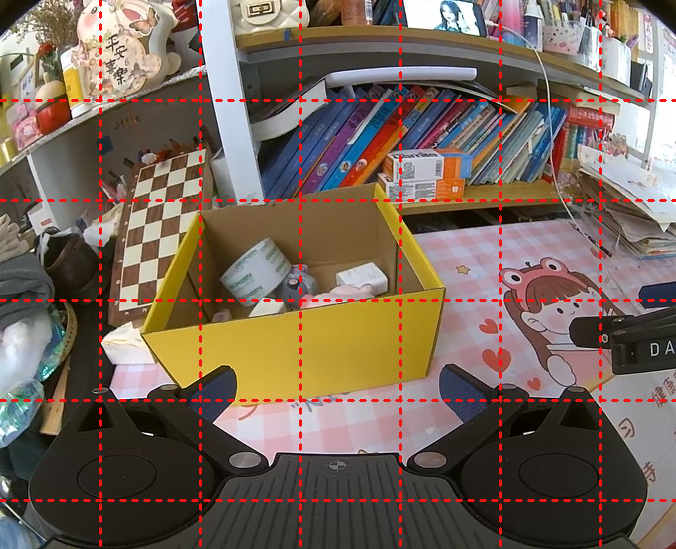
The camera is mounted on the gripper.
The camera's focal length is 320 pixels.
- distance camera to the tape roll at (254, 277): 351 mm
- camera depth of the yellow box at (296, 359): 252 mm
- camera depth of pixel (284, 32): 294 mm
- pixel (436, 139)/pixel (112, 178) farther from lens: pixel (112, 178)
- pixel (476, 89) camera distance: 455 mm
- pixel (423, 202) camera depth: 507 mm
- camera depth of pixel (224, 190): 486 mm
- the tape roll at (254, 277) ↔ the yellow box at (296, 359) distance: 137 mm
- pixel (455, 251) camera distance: 464 mm
